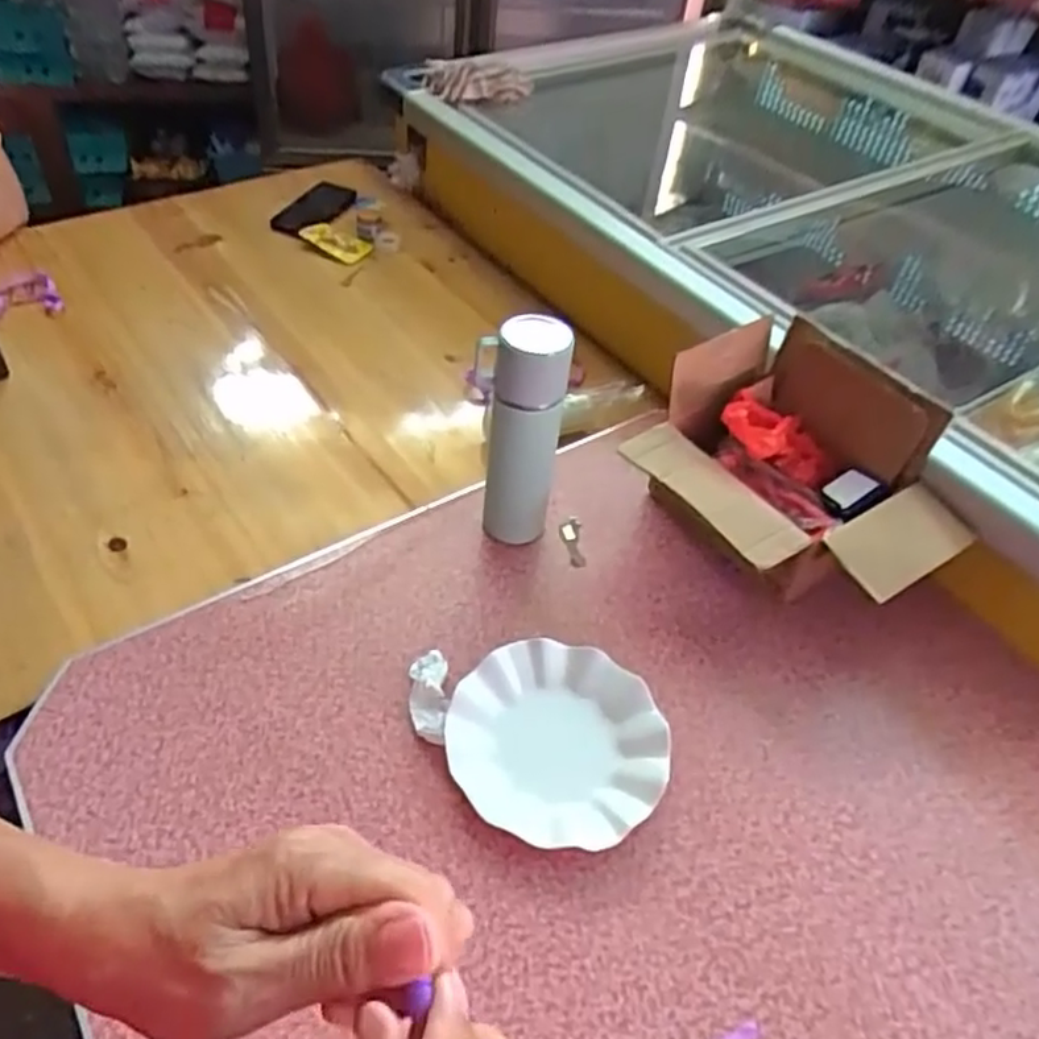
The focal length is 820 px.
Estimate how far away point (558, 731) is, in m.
0.69
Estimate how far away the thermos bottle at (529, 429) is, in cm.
79.4
